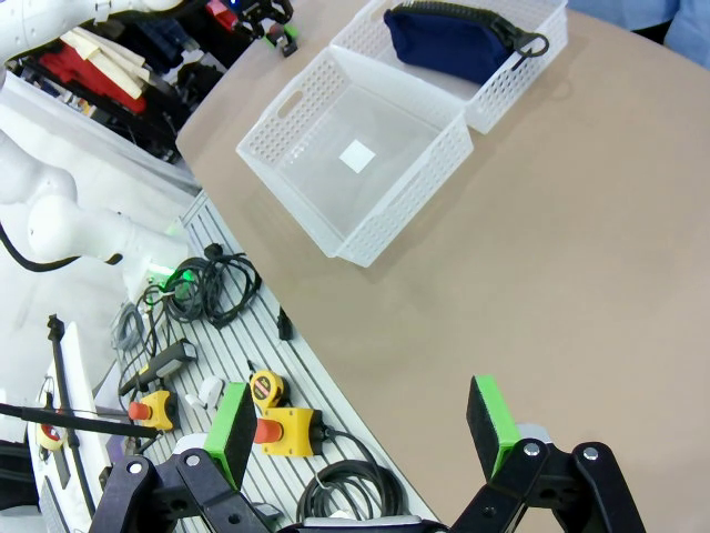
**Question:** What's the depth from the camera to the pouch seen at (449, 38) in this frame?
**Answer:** About 44.0 cm from the camera.

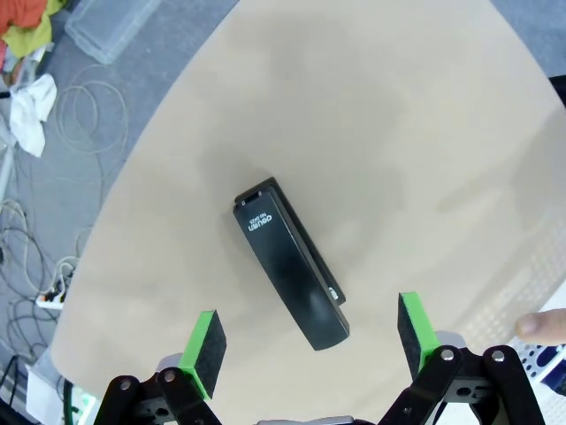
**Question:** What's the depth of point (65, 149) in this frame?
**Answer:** About 110.7 cm from the camera.

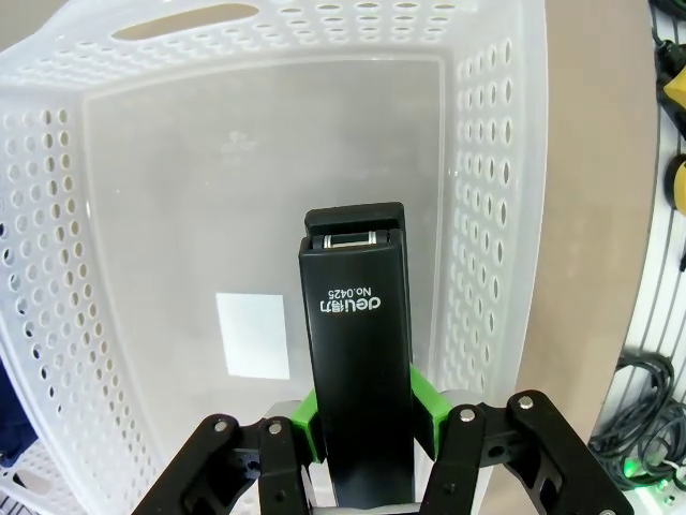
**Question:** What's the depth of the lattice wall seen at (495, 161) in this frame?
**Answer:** About 11.3 cm from the camera.

